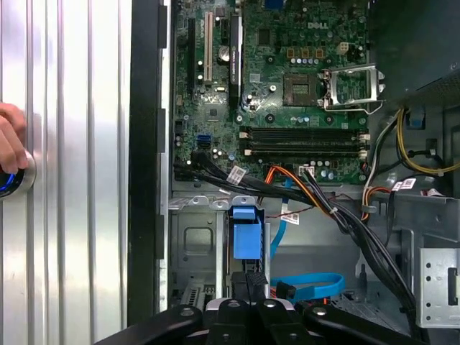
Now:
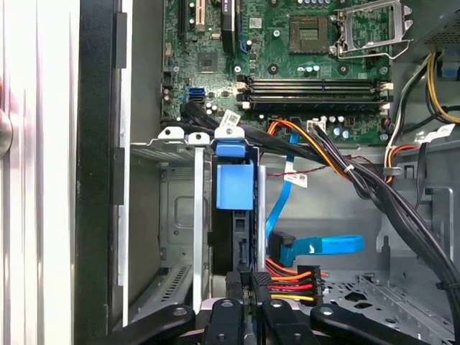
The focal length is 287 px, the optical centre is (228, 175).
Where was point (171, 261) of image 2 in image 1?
[181, 283]
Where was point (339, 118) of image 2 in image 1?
[325, 162]
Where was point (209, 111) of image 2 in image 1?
[215, 156]
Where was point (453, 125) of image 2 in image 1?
[414, 179]
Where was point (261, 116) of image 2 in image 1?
[260, 161]
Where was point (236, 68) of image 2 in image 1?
[238, 118]
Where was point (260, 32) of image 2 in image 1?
[259, 86]
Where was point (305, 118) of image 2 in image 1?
[296, 161]
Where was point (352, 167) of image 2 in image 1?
[336, 209]
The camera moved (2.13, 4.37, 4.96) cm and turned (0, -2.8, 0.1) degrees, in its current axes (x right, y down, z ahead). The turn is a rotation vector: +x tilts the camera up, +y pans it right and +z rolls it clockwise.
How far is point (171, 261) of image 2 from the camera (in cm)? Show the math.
Match in image 1: (181, 283)
Lens distortion: small
Corrected for the turn = (181, 283) rotated by (0, 2.8, -0.1) degrees = (195, 282)
Parallax in x = 195 - 171 = 24 px
Pixels from centre = 195 - 228 = -33 px
Depth = (focal length * move right - pixels from centre * move ahead) / parallax = (287 * 2.13 - (-33) * 4.96) / 24 = (611.31 - (-163.68)) / 24 = 774.99 / 24 = 32.3 cm
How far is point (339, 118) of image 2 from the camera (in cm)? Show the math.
Match in image 1: (325, 162)
Lens distortion: small
Corrected for the turn = (325, 162) rotated by (0, 2.8, -0.1) degrees = (341, 162)
Parallax in y = 162 - 118 = 44 px
Pixels from centre = 162 - 175 = -13 px
Depth = (focal length * move down - pixels from centre * move ahead) / parallax = (287 * 4.37 - (-13) * 4.96) / 44 = (1254.19 - (-64.48)) / 44 = 1318.67 / 44 = 30.0 cm
